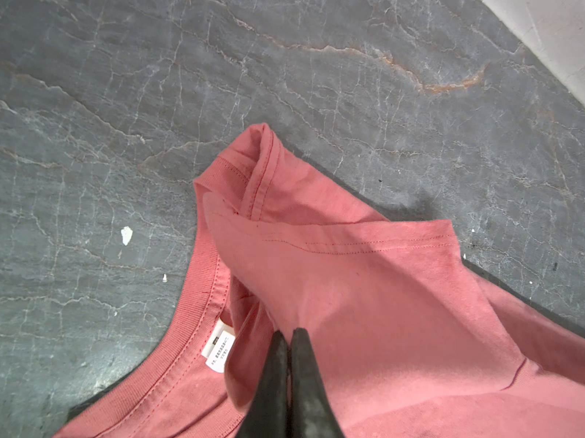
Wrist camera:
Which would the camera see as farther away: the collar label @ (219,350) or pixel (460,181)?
pixel (460,181)

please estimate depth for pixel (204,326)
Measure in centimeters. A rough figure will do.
16 cm

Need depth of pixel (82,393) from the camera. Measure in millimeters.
146 mm

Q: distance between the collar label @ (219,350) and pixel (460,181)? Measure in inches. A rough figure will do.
9 in

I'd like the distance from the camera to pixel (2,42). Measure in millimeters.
135 mm

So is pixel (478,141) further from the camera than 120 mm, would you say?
yes

